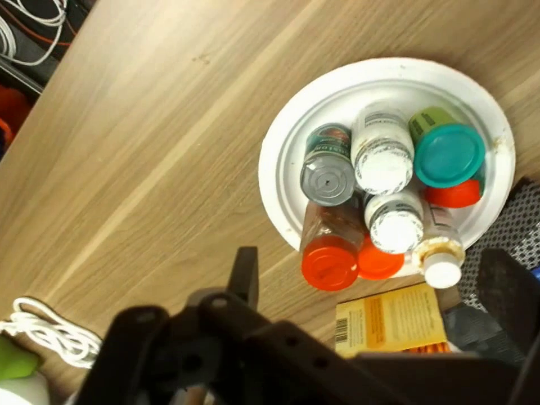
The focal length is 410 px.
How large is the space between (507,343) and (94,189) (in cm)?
47.8

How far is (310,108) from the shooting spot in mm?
338

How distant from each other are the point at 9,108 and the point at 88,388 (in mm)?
1560

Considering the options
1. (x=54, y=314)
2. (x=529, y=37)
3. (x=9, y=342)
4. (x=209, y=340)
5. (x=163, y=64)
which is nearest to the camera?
(x=209, y=340)

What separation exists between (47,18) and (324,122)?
144.4cm

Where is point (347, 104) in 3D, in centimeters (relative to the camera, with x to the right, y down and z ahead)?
(6.5, -8.2, 34.5)

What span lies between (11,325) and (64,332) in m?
0.07

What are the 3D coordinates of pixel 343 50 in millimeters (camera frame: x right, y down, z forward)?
(59, -121, 326)

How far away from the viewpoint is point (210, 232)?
1.473 feet

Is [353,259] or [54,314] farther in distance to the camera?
[54,314]

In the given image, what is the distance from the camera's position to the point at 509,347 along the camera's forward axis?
443mm

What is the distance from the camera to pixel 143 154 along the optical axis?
1.350 feet

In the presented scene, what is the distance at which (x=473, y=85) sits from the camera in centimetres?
30.0

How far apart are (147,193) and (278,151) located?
0.16m

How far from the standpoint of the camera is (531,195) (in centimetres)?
32.8

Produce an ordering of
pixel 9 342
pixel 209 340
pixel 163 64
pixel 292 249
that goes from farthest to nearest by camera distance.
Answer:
pixel 9 342
pixel 292 249
pixel 163 64
pixel 209 340

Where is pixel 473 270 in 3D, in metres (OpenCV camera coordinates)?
(0.191, 0.064, 0.377)

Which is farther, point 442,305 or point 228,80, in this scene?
point 442,305

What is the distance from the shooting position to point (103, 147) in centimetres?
41.5

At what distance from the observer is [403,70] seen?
0.997 ft

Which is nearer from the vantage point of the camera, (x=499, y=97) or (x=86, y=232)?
(x=499, y=97)

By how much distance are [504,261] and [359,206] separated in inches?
8.83

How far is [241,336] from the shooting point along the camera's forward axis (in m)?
0.10
